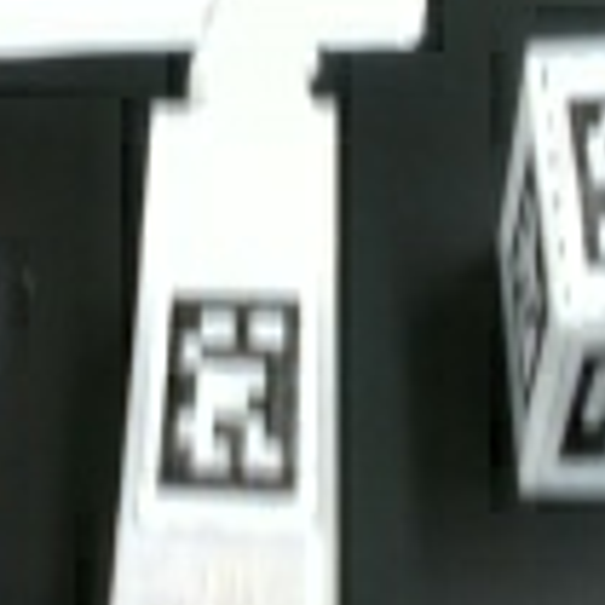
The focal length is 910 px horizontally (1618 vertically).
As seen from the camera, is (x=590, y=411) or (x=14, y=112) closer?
(x=590, y=411)

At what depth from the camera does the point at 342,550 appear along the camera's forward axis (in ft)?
0.510

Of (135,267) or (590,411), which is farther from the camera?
(135,267)

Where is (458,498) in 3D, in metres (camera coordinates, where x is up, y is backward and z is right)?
(-0.019, -0.159, 0.026)

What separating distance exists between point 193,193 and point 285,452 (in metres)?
0.031

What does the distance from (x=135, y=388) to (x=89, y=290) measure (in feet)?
0.152

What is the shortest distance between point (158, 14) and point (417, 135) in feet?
0.191

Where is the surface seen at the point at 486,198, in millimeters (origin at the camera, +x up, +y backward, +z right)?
(11, -179, 35)

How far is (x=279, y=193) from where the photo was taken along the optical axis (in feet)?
0.470

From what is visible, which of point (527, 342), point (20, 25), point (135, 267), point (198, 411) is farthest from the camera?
point (20, 25)

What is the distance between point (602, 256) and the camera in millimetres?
138

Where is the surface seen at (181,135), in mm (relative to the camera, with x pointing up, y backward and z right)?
(15, -147, -20)

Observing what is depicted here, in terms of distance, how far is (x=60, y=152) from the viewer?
186mm

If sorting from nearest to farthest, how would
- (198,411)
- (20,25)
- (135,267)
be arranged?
(198,411) → (135,267) → (20,25)

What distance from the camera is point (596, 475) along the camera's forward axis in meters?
0.155

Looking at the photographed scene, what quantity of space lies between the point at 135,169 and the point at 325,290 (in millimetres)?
61

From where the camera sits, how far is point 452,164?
0.600ft

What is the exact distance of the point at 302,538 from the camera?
12.3cm

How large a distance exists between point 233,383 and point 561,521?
0.198ft

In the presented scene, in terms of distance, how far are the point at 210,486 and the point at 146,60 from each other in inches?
3.27

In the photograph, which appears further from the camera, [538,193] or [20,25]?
[20,25]

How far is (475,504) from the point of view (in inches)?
6.23

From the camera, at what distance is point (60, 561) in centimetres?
15.5
